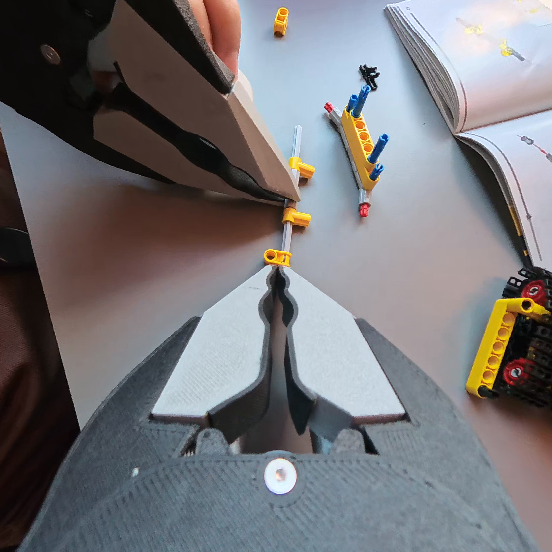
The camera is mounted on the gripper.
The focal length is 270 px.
Q: How far into the scene is the spot at x=530, y=448, counting from the camera (inches)?
A: The estimated depth of the spot at x=530, y=448 from the camera is 5.3 inches.
Q: Checking: how far is the spot at x=154, y=8 from the spot at x=195, y=7 (inches)?
A: Straight-line distance, the spot at x=154, y=8 to the spot at x=195, y=7: 1.3 inches.
Q: what depth is the spot at x=425, y=237 at
I need it in inches.
A: Relative to the camera, the spot at x=425, y=237 sits at a depth of 6.6 inches.
Q: Say the depth of the spot at x=154, y=8. I need it in inches.
A: The z-distance from the camera to the spot at x=154, y=8 is 3.6 inches.
Q: I want to know how far the spot at x=195, y=7 is from the camera. I need it in inches.
A: The spot at x=195, y=7 sits 4.5 inches from the camera.
Q: From the camera, how far is the spot at x=71, y=421 (inches)?
A: Relative to the camera, the spot at x=71, y=421 sits at a depth of 8.3 inches.
Q: Which is nearer to us in this shot, the spot at x=28, y=26 or the spot at x=21, y=360?
A: Between the spot at x=28, y=26 and the spot at x=21, y=360, the one that comes first in depth is the spot at x=28, y=26.
